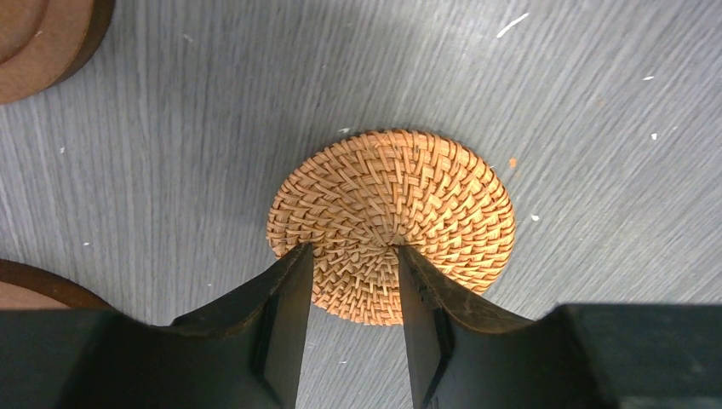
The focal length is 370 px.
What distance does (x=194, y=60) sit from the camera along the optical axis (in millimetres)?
115

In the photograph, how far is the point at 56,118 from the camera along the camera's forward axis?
124 millimetres

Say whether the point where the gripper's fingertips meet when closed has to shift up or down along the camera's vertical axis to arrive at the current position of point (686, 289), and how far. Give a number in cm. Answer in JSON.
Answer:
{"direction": "down", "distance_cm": 2.2}

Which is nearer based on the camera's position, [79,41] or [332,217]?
[79,41]

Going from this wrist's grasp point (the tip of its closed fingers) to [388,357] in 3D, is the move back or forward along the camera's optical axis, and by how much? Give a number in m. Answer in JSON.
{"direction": "forward", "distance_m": 0.053}

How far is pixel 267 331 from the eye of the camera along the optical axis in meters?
0.078

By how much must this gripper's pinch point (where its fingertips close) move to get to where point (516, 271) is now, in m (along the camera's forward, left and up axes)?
(0.018, -0.074, -0.012)

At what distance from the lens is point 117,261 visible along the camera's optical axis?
0.160 meters

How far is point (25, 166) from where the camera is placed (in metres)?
0.134

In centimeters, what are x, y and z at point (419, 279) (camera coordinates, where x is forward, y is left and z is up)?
(10.3, -1.6, -2.0)

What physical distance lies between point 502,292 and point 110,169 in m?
0.175

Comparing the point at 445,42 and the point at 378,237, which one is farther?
the point at 378,237

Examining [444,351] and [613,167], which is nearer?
[444,351]

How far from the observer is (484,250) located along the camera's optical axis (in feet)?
0.493

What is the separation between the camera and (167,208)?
14.6 cm

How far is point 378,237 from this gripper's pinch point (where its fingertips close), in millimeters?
12

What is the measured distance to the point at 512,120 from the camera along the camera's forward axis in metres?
0.128

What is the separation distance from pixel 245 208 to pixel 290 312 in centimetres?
5.9

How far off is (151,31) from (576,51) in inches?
5.19

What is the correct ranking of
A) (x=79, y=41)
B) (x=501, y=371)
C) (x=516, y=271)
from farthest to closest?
(x=516, y=271)
(x=79, y=41)
(x=501, y=371)

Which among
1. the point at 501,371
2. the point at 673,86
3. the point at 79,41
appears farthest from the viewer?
the point at 673,86

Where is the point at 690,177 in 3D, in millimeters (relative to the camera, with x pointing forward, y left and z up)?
(142, -128, 11)

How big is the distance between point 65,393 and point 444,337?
0.058m

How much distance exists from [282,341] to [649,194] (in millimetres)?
151

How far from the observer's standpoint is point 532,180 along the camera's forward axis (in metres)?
0.141

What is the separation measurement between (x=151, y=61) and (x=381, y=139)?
0.077 meters

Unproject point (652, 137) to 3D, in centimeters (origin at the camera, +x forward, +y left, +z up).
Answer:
(13.2, -10.6, 2.5)
